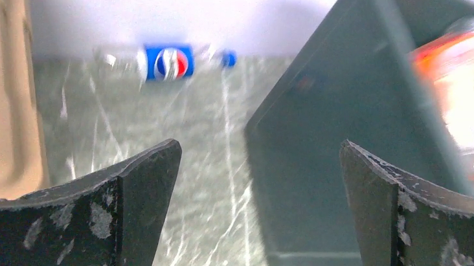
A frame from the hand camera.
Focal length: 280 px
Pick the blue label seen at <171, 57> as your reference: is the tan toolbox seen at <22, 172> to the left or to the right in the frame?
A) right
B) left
B
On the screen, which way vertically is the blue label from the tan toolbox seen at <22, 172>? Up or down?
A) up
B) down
A
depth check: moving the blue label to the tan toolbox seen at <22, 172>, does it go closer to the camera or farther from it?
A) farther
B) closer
B
